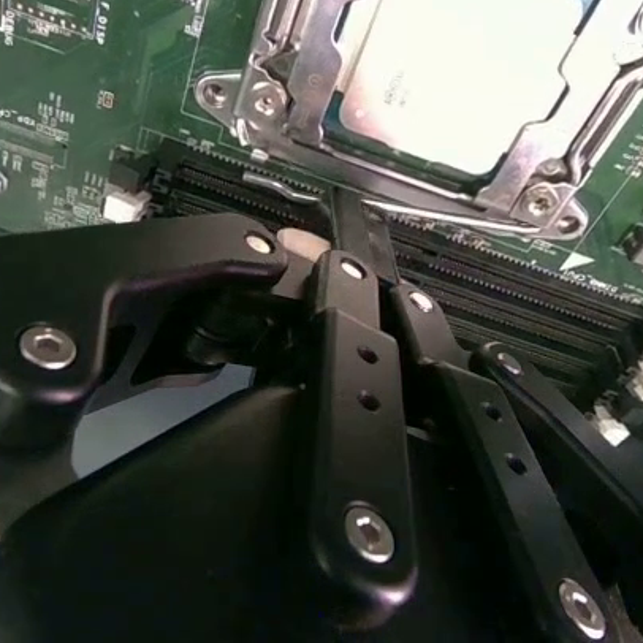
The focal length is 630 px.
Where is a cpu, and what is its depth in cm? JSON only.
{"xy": [471, 32], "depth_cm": 12.8}
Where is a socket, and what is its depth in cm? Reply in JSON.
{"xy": [274, 48], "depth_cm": 13.7}
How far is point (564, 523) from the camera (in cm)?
7.7
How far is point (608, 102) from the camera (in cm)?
13.6
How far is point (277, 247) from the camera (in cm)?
11.3
